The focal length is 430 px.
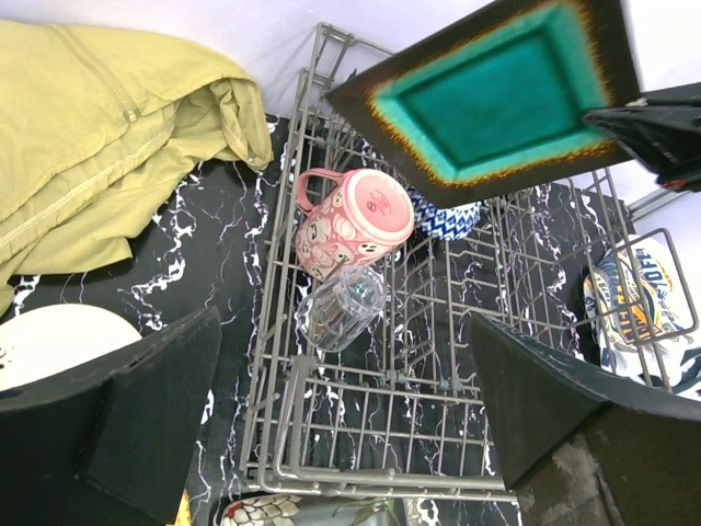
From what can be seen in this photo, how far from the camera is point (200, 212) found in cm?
52.1

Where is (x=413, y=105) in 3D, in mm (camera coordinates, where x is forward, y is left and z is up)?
(355, -51, 134)

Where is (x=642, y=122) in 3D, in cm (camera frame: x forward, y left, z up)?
(31.8, -21.8, 10.9)

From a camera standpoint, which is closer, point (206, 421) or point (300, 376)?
point (300, 376)

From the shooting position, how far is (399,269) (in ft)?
1.947

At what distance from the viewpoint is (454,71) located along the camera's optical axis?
32.1 cm

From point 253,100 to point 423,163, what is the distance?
0.277 m

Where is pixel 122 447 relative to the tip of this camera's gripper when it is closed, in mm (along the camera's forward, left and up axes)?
(-65, 44, -17)

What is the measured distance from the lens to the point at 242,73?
54.2 centimetres

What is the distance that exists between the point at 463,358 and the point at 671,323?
0.374 metres

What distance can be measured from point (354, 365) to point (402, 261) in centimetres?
17.2

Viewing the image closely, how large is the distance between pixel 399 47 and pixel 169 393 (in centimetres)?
53.2

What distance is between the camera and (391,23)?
0.500m

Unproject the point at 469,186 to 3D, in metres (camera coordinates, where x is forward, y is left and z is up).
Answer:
(0.446, -0.123, 0.084)

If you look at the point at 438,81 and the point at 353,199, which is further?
the point at 353,199

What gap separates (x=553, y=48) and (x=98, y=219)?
0.442 m

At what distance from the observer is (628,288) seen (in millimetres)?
711

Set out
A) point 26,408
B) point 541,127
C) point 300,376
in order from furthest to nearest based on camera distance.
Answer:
point 541,127 > point 300,376 > point 26,408

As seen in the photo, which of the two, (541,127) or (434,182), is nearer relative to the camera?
(541,127)

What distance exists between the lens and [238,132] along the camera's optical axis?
54.7cm

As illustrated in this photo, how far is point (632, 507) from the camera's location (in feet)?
0.222

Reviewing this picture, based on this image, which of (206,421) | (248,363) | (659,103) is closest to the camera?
(659,103)

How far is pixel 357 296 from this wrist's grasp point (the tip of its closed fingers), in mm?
224

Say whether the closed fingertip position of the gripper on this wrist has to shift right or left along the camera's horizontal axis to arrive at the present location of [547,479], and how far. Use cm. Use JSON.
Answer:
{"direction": "right", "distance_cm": 4.4}

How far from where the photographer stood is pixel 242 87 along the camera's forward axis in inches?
21.75

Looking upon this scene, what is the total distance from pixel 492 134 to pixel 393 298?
258 mm

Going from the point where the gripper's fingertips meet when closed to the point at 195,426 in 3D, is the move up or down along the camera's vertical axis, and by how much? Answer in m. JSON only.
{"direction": "down", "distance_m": 0.028}
